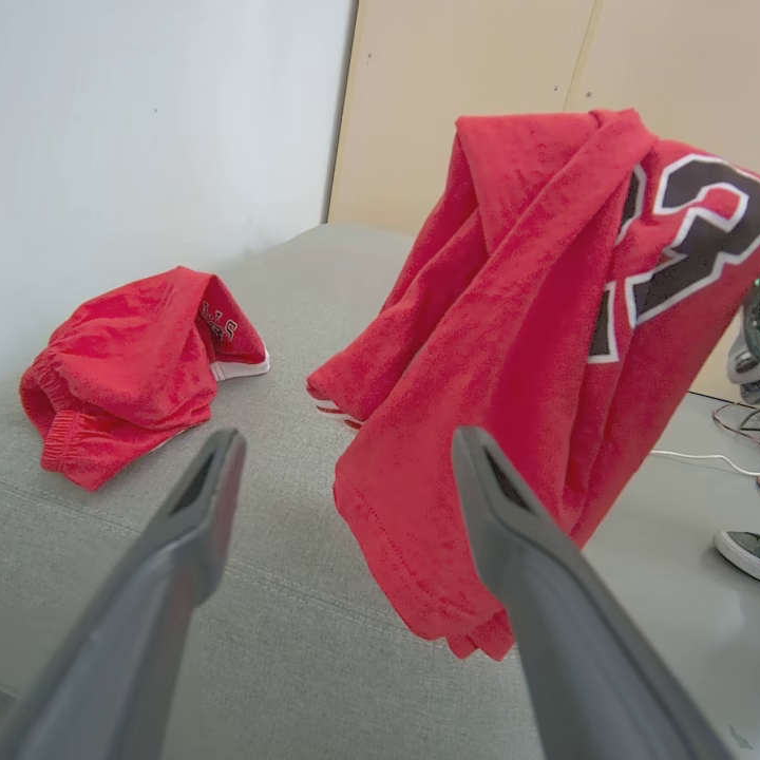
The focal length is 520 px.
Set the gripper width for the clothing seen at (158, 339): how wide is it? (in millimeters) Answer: About 184 mm.
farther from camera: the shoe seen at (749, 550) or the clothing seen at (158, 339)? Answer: The shoe is deeper.
